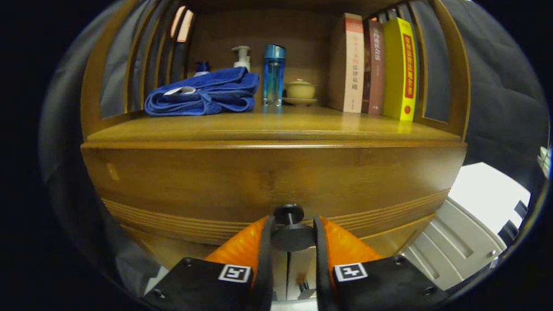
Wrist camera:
(1) Please tell me whether point [177, 70] or the warm brown wooden cabinet at pixel [265, 176] is farther from the camera.
Solution: point [177, 70]
(2) Find the depth of point [150, 111]. Use centimetres.
Solution: 23.6 centimeters
(3) Given point [349, 252] and point [330, 76], return the one closer to the camera.
Solution: point [349, 252]
(4) Not the pixel distance, the real one: how far is point [349, 252] from the warm brown wooden cabinet at pixel [265, 176]? Use centimetres.
Solution: 9.7 centimeters
(5) Tell me if point [329, 206] is farther away than point [315, 28].
Solution: no
(6) Distance of point [303, 183] from the lens? Use centimetres.
Solution: 15.7 centimeters
(7) For the log: distance between point [177, 70] and point [330, 76]? Use centimetres.
Solution: 42.4 centimeters
(8) How far from point [315, 28] is point [303, 183]? Use centimetres.
Solution: 53.2 centimeters
